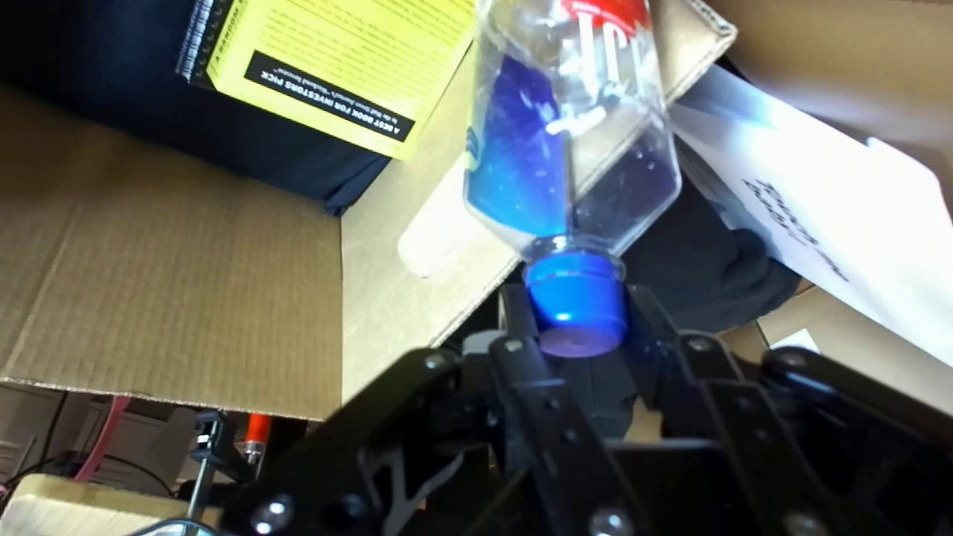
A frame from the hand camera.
Not the length, the width: how wide is the blue cap located at [574, 285], in inches? Just the number.
1.0
Which is further into the scene, the blue cap located at [574, 285] or the black cloth located at [97, 54]?
black cloth
Between the yellow book located at [342, 64] and the black cloth located at [97, 54], how far is it, in inches? Just the number.
6.2
If I drew a straight line from the bottle located at [574, 181] to the blue cap located at [574, 285], how long would it be, in inches? Just the number.
1.3
